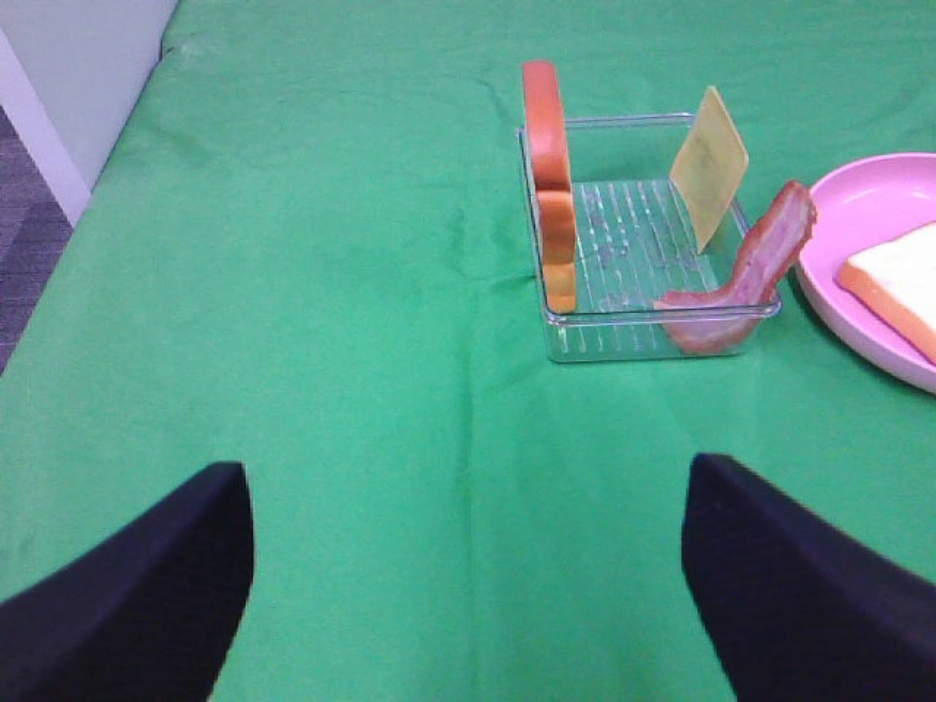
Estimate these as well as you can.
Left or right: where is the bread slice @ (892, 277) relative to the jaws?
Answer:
right
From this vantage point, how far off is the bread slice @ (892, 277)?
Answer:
17.5 inches
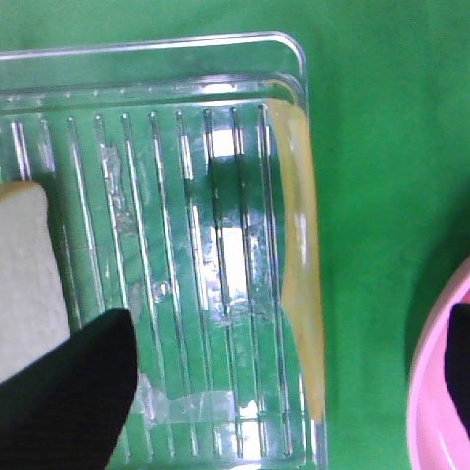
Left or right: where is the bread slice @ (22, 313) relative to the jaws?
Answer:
left
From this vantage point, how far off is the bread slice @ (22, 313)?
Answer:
7.1 inches
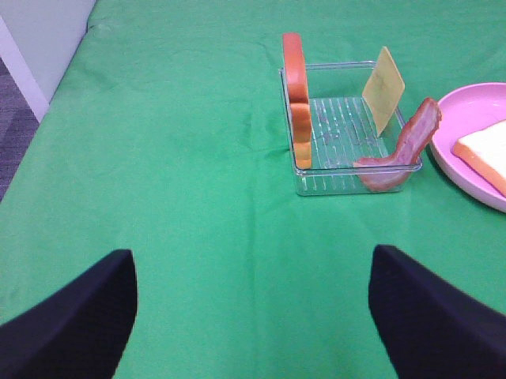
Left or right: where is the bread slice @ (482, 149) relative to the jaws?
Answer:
right
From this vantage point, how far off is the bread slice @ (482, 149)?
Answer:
17.5 inches
